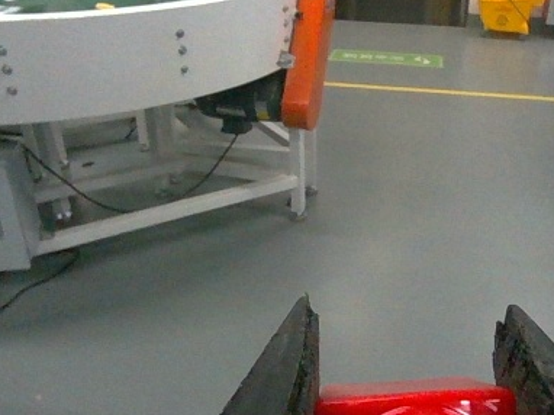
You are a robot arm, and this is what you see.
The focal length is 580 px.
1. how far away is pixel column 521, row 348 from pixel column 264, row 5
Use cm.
Best guess: 161.8 cm.
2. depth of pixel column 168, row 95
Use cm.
Roughly 148.4 cm.
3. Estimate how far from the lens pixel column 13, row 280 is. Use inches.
Its depth is about 74.9 in.
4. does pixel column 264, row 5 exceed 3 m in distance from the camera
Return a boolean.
False
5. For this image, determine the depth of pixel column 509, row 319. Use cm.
Maybe 8.6 cm.
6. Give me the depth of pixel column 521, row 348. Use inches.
Close to 3.1 in.
